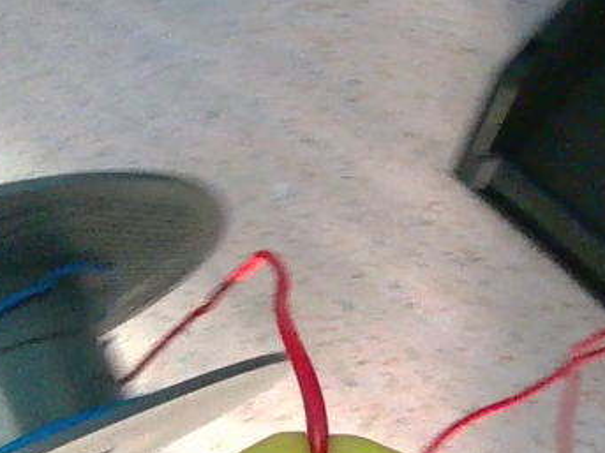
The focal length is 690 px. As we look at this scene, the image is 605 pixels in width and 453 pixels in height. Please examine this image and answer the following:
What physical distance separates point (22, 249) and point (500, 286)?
0.709 ft

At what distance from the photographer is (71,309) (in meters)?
0.231

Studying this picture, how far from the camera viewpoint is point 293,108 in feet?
1.247

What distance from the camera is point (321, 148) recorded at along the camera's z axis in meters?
0.371

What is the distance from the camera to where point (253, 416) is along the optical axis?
1.210 feet

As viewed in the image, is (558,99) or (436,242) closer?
(558,99)

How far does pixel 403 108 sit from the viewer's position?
0.356m

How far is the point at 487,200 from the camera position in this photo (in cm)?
30.3

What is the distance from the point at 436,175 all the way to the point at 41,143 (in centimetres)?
25.8

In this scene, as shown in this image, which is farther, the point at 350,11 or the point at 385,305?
the point at 350,11

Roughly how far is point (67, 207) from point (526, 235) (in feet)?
0.628

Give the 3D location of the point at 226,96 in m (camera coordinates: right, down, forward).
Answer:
(-0.044, -0.075, 0.397)

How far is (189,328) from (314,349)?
7.6cm

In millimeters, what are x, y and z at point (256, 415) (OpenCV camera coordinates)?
(-24, 100, 368)

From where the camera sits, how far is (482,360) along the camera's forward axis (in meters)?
0.327

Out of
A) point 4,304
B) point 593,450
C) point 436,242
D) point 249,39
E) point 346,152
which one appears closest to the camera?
point 4,304

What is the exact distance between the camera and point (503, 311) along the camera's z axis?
1.069ft
